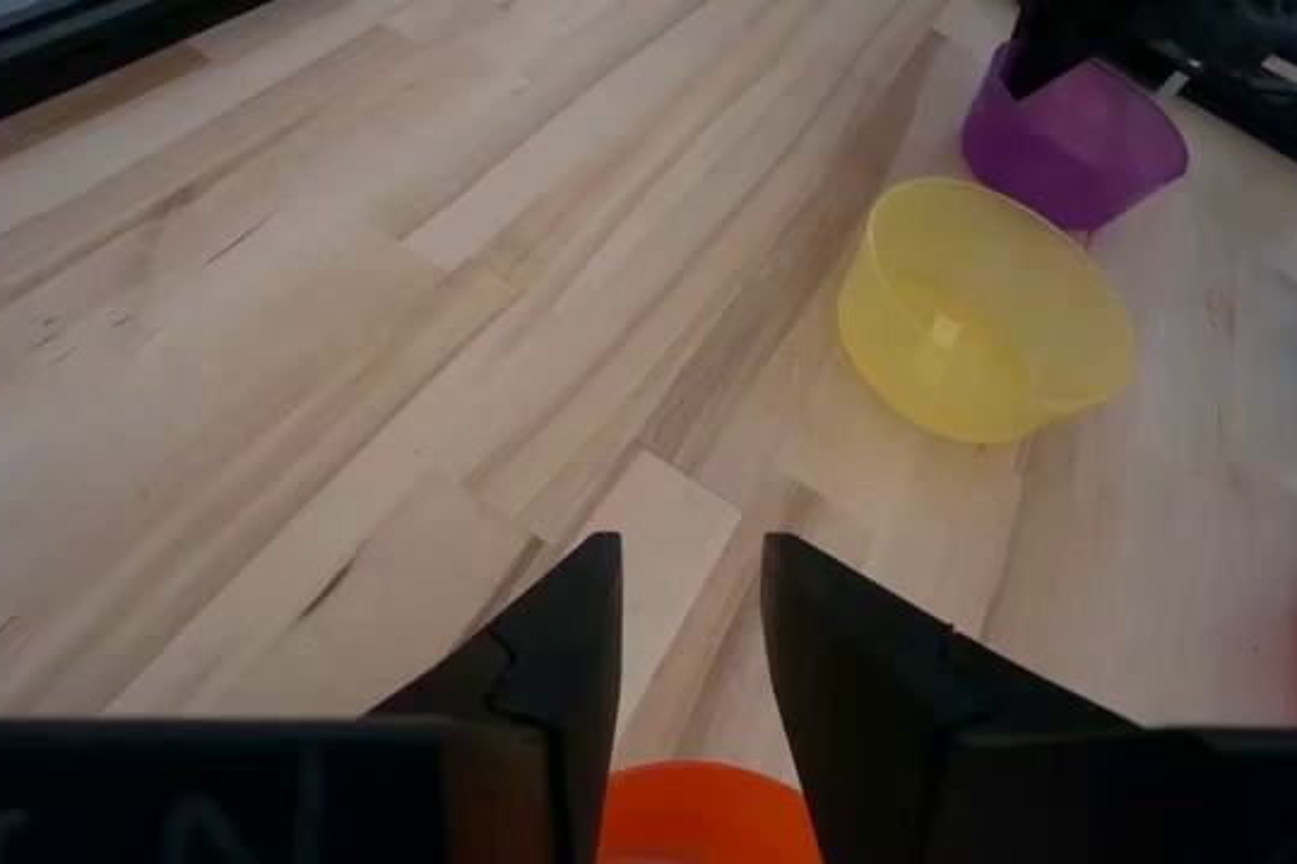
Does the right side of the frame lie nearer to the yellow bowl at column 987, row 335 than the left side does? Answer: Yes.
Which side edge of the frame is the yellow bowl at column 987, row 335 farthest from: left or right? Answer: Left.
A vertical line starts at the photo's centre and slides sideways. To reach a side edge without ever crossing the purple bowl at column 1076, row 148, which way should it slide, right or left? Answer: Left.
